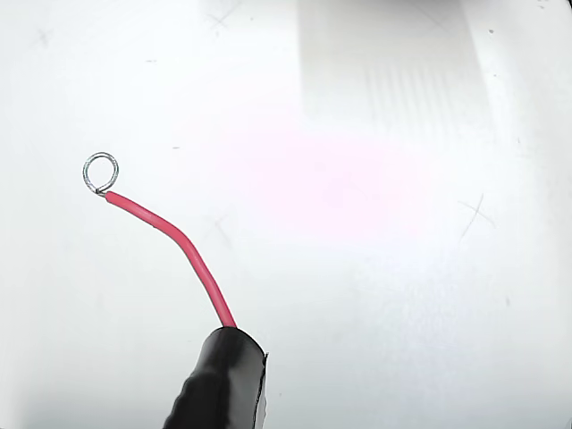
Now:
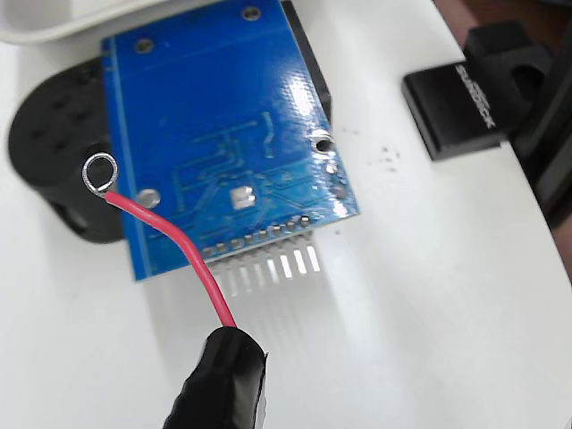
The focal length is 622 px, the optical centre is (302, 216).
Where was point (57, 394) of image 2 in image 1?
[188, 91]
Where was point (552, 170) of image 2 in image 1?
out of view
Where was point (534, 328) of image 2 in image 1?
out of view
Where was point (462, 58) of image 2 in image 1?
out of view
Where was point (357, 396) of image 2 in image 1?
[499, 162]
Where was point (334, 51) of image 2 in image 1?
out of view
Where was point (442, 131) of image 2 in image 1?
out of view
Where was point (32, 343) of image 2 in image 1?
[178, 46]
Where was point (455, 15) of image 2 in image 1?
out of view
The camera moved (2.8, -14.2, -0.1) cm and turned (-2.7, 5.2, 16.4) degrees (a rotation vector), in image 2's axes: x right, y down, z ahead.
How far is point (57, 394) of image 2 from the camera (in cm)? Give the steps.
Same point in image 1: (188, 91)
Lens distortion: too large to triangulate
Depth by eye ≈ 27.7 cm
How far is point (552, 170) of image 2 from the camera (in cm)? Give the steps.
Same point in image 1: out of view, so can't triangulate
Depth by eye ≈ 29.0 cm
